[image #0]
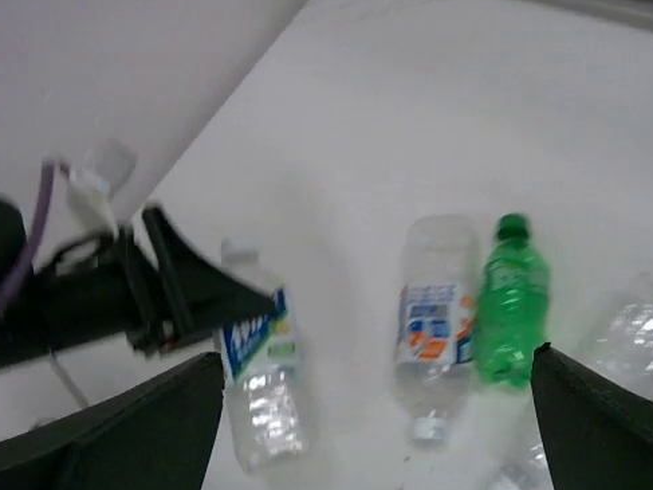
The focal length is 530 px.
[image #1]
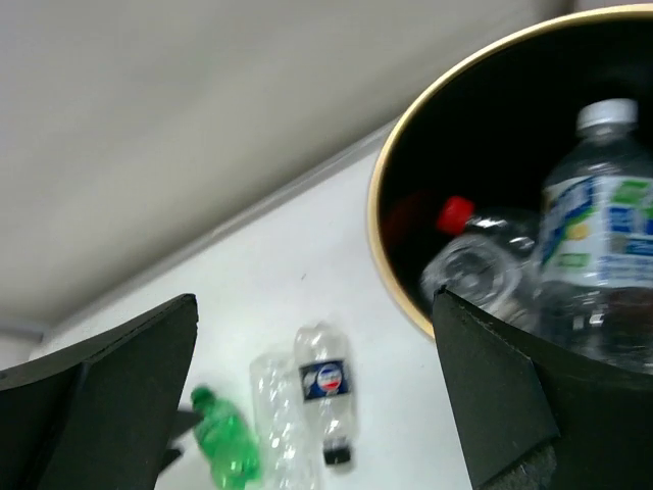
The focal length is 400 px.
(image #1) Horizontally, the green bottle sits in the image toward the left.
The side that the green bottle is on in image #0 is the right.
